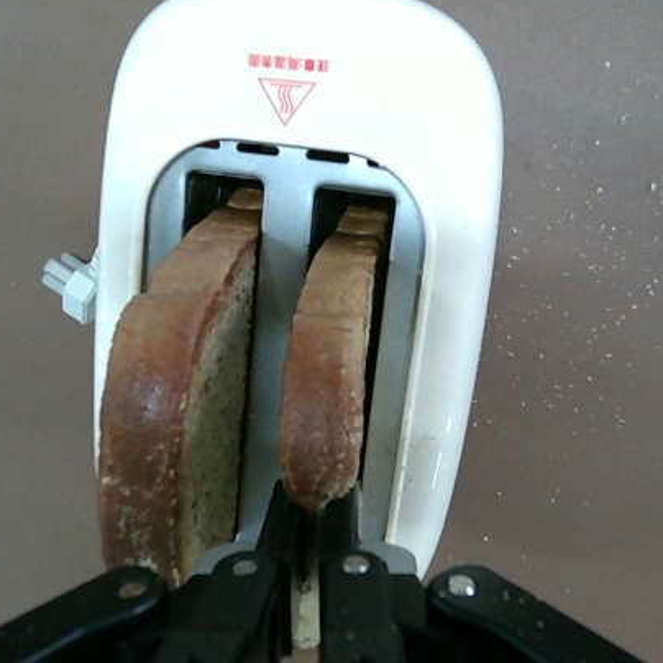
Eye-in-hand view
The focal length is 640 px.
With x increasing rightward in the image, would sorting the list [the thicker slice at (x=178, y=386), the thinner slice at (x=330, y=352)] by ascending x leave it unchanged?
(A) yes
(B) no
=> A
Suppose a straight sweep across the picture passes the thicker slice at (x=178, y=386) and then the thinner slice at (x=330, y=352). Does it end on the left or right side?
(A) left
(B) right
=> B
